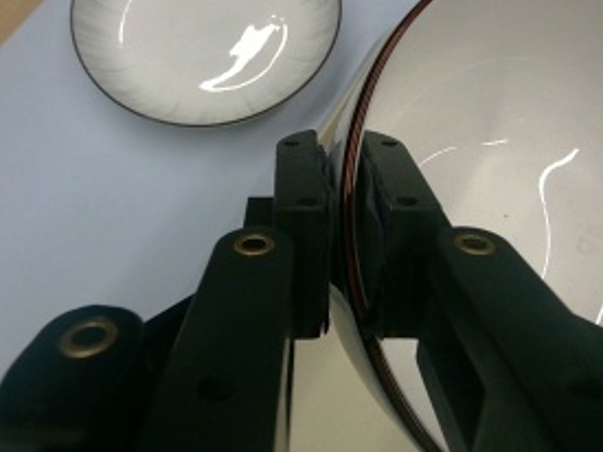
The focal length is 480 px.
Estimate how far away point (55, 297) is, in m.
0.296
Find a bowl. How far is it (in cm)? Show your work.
Position in the image: (207, 7)
Endpoints: (73, 27), (336, 27)
Apparent size = 336 - 73 = 263 px
Physical size ~ 17.6 cm
Depth = focal length * physical size / apparent size = 480 * 17.6 / 263 = 32.1 cm
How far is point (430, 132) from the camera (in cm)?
13.5
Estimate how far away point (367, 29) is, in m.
0.353
